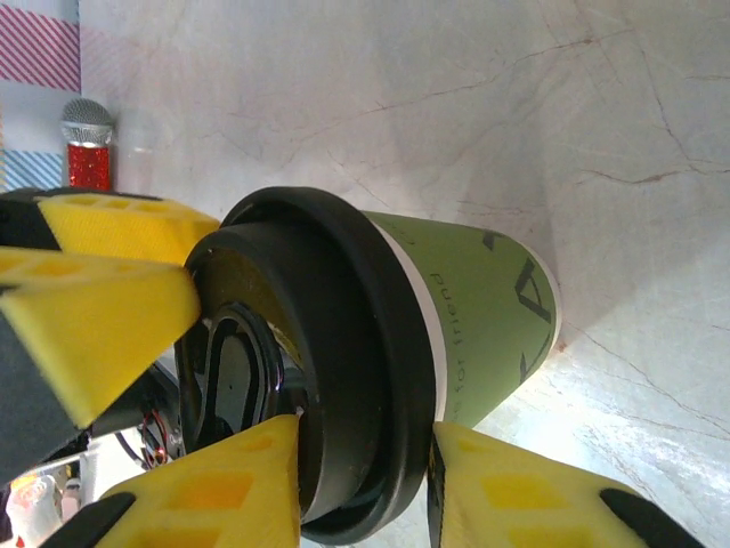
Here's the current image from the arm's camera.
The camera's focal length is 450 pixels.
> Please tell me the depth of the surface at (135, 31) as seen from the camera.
434 mm
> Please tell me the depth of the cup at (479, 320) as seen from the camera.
116 mm
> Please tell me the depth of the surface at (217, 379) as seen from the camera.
117 mm
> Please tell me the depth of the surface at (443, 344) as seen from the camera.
102 mm
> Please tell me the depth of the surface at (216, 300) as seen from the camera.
114 mm
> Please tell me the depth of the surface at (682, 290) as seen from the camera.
143 mm
